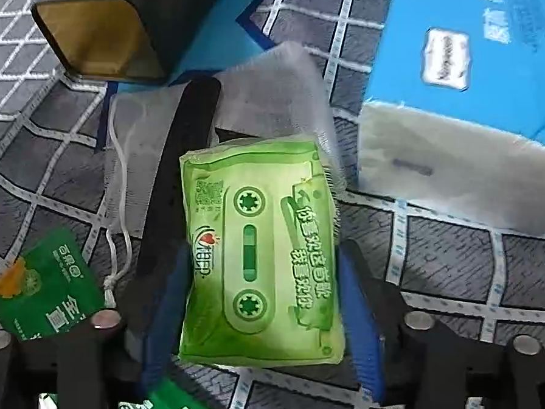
Prompt: The green packet at <260, 210>: how wide?
1. 4 cm
2. 7 cm
3. 3 cm
4. 11 cm
Response: 1

Prompt: please estimate depth for the blue tissue pack
1. 10 cm
2. 5 cm
Response: 1

